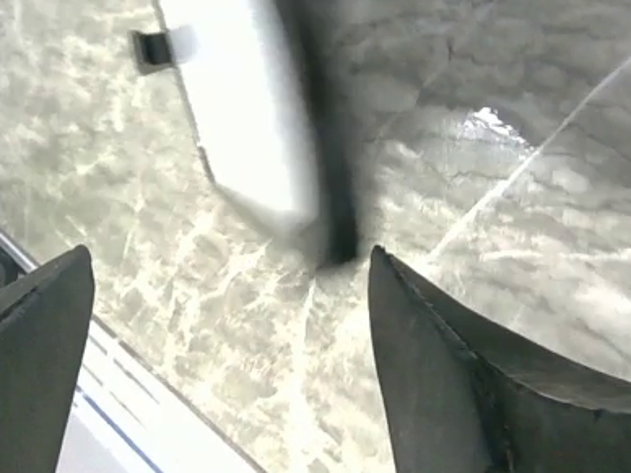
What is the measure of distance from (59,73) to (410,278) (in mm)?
281

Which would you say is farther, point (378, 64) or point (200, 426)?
point (200, 426)

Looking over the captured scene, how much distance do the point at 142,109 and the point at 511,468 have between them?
268 mm

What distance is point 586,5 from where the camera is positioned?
0.580 feet

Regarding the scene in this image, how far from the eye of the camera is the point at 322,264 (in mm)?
264

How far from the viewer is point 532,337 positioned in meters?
0.219

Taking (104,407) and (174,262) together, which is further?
(104,407)

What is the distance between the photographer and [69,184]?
0.365m

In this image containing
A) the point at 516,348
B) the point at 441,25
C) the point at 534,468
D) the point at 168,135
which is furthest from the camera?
the point at 168,135

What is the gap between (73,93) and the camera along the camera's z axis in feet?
1.093

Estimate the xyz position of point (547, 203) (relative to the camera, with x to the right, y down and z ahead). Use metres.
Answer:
(0.070, -0.010, 0.201)

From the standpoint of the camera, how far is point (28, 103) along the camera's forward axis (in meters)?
0.366

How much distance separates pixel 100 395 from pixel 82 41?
0.233 m

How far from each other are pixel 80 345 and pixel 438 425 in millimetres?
78

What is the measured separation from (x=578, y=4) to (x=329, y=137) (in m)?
0.096

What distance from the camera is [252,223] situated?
27.9 cm

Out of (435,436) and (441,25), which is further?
(441,25)

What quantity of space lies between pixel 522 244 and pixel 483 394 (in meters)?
0.140

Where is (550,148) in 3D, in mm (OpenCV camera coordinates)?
(69, -26, 195)

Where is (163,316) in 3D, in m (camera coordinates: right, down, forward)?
(-0.083, 0.043, 0.346)

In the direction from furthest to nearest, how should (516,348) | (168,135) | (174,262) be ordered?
(174,262)
(168,135)
(516,348)

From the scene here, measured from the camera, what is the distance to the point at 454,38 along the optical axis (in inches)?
7.90

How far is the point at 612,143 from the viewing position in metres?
0.185
